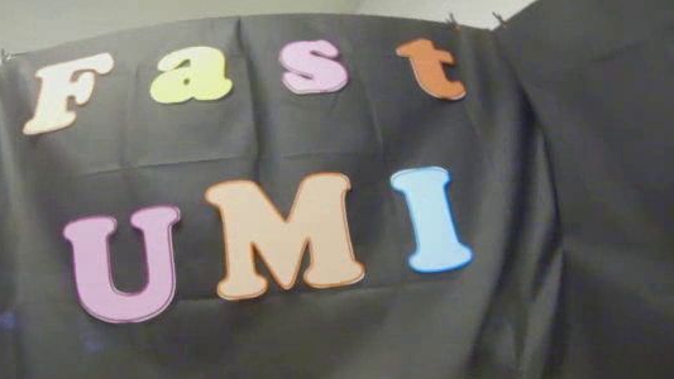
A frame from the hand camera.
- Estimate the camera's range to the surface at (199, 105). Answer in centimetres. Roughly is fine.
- About 109cm from the camera.
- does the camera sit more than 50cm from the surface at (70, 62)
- yes
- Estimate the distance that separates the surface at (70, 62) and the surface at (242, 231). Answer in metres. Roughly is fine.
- Looks like 0.85m.
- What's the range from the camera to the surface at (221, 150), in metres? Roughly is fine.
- Its depth is about 1.05m.
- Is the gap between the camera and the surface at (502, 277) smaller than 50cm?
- no
